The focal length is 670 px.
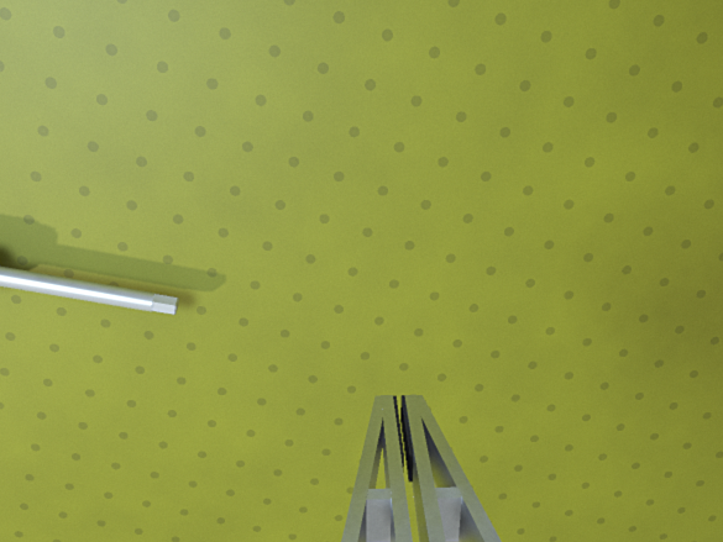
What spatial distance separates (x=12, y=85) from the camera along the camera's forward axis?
259mm

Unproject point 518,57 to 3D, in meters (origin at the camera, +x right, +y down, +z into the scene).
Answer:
(0.061, -0.083, 0.264)

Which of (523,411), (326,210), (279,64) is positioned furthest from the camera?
(523,411)

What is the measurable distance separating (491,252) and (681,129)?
0.092m

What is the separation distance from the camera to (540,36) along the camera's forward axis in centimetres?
26.1

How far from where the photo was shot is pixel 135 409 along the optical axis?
32.0 centimetres

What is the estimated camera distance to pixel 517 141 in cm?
27.7

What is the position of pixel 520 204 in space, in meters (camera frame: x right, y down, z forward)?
(0.068, -0.029, 0.288)

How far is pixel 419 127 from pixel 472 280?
7.3cm

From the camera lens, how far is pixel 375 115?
0.887ft

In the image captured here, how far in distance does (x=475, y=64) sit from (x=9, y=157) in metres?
0.189

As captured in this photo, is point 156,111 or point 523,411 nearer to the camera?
point 156,111

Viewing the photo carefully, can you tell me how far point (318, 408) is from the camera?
325 mm

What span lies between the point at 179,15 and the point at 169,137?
46 millimetres

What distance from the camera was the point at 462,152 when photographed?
278mm

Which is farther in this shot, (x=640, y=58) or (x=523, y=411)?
(x=523, y=411)

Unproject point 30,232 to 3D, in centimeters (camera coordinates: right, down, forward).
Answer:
(-13.9, -1.6, 28.3)

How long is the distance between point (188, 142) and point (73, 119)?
45mm

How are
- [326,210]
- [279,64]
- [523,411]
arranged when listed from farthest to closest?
1. [523,411]
2. [326,210]
3. [279,64]

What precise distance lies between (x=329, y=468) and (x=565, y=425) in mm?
120

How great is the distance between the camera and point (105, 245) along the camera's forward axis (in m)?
0.286

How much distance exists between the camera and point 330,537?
358mm
